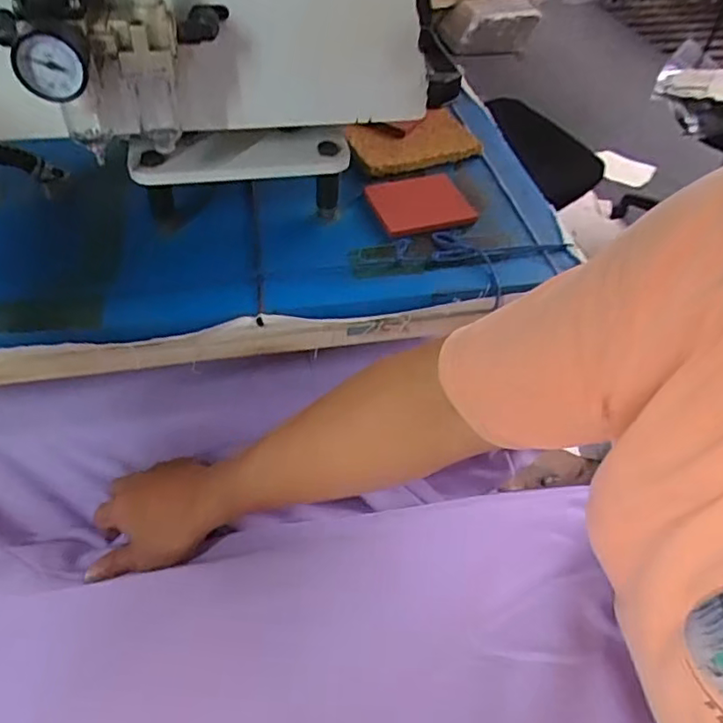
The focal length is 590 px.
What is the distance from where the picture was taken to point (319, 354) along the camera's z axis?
1.764 feet

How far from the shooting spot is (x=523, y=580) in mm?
459

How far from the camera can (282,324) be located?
485mm

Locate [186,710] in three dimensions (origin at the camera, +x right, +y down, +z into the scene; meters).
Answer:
(-0.118, 0.235, 0.396)

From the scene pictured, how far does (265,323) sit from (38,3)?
0.251 metres

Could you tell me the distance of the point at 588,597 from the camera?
1.468ft

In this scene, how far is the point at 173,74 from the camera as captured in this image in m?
0.396

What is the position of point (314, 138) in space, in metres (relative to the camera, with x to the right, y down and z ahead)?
(-0.041, -0.194, 0.510)

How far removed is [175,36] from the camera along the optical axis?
38.2cm

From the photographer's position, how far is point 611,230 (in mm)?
2547

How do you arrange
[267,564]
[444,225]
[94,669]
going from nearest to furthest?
[94,669], [267,564], [444,225]

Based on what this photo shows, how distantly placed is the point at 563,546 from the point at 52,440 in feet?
1.517

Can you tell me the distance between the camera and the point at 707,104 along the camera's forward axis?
186.1 centimetres

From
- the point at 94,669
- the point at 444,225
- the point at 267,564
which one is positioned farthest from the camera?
the point at 444,225

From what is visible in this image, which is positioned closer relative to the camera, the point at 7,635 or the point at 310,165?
the point at 7,635

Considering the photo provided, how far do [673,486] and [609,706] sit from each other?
8.74 inches

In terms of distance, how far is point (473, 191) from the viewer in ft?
2.011

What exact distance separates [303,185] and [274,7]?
0.140m

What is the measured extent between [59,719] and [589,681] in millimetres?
360

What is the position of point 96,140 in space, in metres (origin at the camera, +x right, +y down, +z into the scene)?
(-0.195, -0.162, 0.431)

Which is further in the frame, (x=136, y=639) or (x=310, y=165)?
(x=310, y=165)

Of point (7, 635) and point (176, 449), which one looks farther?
point (176, 449)

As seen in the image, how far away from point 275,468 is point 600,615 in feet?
0.876
